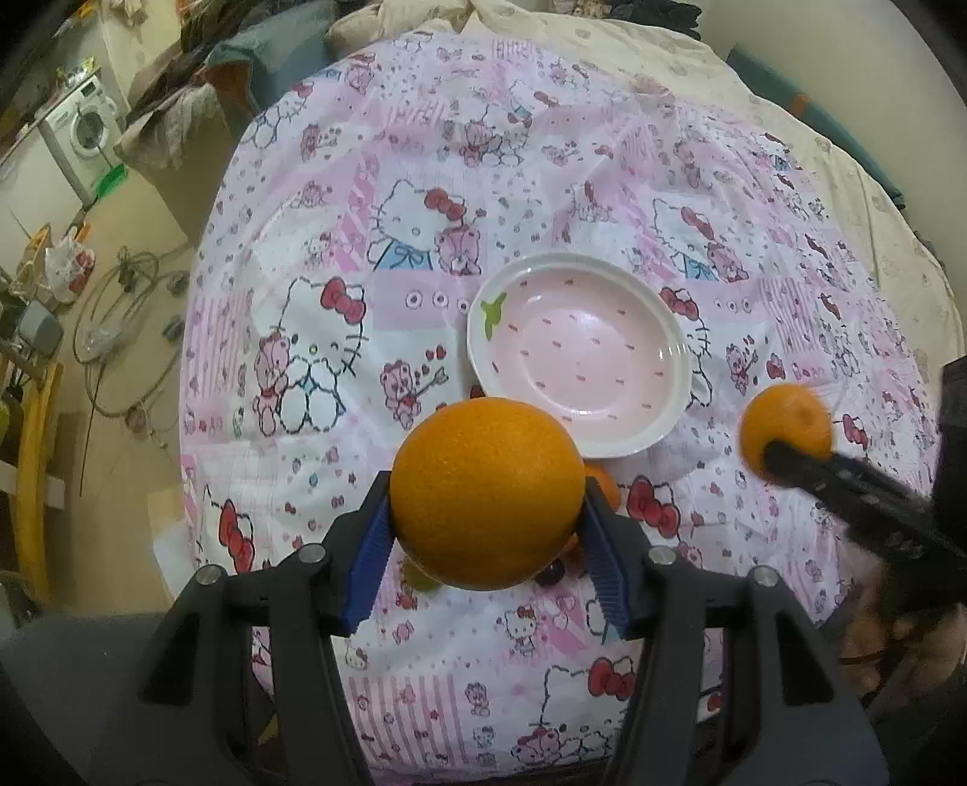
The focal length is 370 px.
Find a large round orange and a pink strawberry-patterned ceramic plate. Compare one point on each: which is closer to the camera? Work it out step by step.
Large round orange: pixel (488, 479), depth ≈ 9.0 cm
Pink strawberry-patterned ceramic plate: pixel (565, 334), depth ≈ 32.7 cm
Comparison: 9.0 < 32.7
Closer: large round orange
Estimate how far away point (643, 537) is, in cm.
8.3
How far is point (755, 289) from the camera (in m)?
0.354
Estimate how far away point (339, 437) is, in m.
0.246
